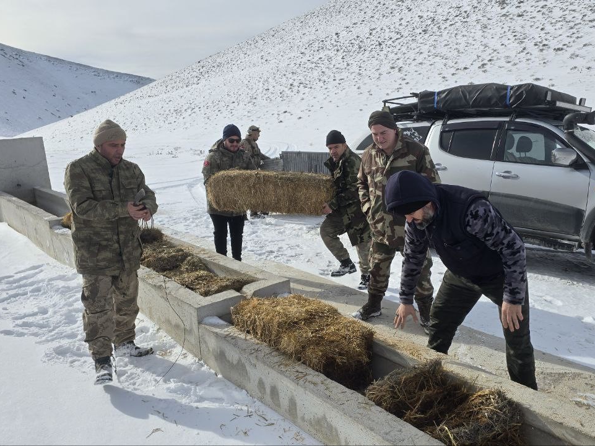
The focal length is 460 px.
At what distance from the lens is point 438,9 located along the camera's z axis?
43.9m

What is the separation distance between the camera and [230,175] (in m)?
5.83

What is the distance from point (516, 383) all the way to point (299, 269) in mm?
3733

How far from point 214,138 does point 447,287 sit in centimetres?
2910

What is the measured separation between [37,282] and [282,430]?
13.9ft

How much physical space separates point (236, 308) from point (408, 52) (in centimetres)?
3728

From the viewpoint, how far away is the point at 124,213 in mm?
3470

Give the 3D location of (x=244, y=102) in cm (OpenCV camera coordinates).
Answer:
(-446, -1023, 3966)

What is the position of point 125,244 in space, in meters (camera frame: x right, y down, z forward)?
(-1.33, 0.17, 3.69)

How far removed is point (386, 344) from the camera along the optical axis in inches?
124

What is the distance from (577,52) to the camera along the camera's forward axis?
25443 mm

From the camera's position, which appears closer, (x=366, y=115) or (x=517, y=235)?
(x=517, y=235)

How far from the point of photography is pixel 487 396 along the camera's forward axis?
250 cm

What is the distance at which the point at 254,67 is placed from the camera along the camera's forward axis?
5091 centimetres

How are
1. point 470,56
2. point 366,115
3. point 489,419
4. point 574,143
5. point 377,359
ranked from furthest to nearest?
point 470,56 > point 366,115 > point 574,143 > point 377,359 > point 489,419

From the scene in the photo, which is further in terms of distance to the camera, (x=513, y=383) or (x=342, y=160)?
(x=342, y=160)

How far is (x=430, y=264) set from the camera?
13.7 feet

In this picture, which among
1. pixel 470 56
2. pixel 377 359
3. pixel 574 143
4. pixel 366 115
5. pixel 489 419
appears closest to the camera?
pixel 489 419

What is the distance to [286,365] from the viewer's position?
297 cm

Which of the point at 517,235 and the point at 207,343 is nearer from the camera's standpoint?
the point at 517,235

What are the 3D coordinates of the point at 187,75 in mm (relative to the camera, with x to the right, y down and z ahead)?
(-14049, -19082, 60812)

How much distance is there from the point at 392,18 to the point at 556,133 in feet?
155

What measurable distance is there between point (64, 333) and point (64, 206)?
195 inches
